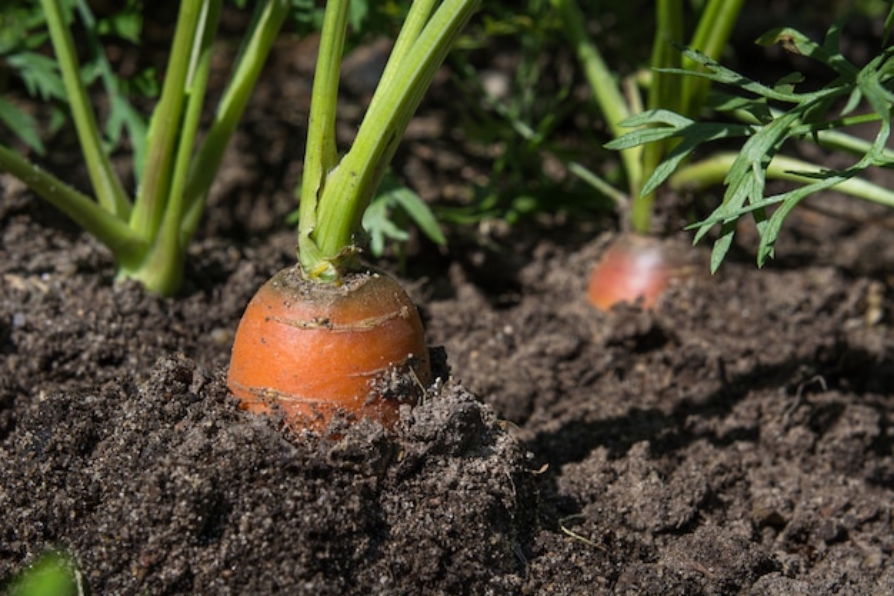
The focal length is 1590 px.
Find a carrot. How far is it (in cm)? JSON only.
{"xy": [329, 350], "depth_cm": 32.4}
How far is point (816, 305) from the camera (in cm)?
43.3
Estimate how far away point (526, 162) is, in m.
0.47
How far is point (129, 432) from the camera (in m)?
0.33
